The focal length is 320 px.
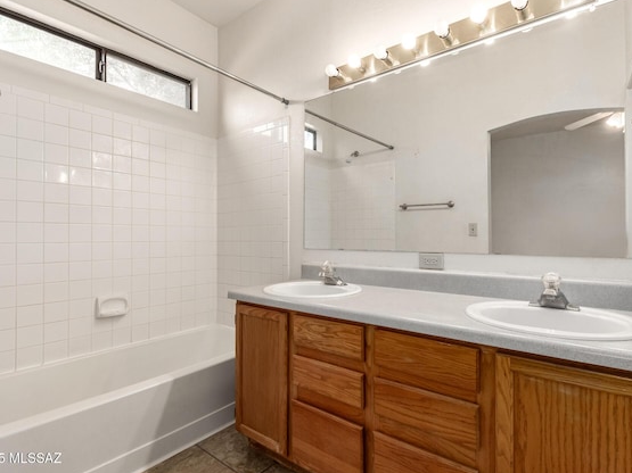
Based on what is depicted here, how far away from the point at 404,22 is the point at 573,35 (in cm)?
81

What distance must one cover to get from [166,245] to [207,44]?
1.67 m

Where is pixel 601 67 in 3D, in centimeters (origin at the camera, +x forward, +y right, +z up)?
(121, 111, 66)

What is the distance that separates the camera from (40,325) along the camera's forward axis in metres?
1.89

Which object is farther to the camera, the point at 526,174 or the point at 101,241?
the point at 101,241

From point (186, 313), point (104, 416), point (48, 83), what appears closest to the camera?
point (104, 416)

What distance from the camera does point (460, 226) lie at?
153cm

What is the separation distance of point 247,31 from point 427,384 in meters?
2.70

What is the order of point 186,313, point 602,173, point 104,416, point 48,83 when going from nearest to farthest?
1. point 602,173
2. point 104,416
3. point 48,83
4. point 186,313

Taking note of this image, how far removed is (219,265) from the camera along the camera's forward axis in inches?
108

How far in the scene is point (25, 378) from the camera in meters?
1.80

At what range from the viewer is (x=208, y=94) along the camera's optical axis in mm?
2710

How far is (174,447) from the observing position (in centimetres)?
173

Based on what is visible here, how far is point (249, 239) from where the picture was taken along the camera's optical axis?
2.46 m

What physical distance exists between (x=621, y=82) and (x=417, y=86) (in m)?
0.83

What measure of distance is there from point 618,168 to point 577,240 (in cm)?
30

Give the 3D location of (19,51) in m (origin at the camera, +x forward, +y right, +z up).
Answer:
(1.88, -1.66, 1.04)

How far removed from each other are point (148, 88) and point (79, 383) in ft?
6.71

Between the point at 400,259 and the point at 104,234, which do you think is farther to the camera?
the point at 104,234

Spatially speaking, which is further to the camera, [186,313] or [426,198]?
[186,313]

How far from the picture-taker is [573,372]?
793 mm

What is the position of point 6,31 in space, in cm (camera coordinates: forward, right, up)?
(184, -170, 113)

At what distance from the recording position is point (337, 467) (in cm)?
126
